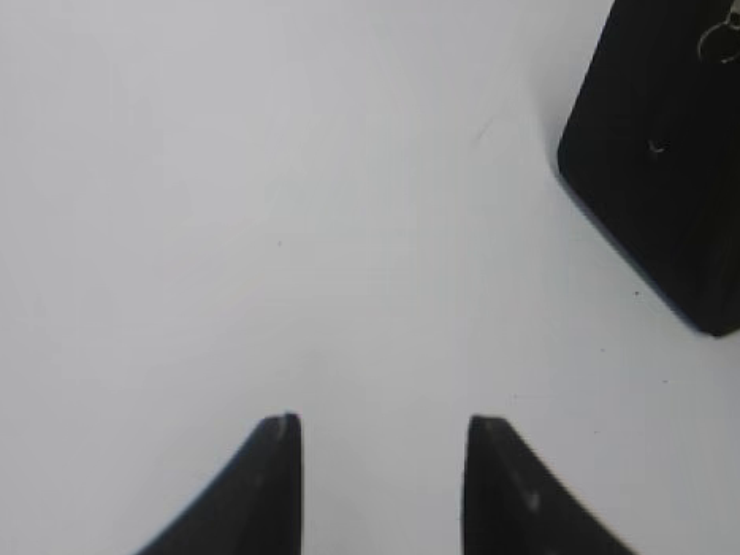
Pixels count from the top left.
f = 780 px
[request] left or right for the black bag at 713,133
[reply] right
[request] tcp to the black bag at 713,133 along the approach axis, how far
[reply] 0.272 meters
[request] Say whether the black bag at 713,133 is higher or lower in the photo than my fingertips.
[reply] higher
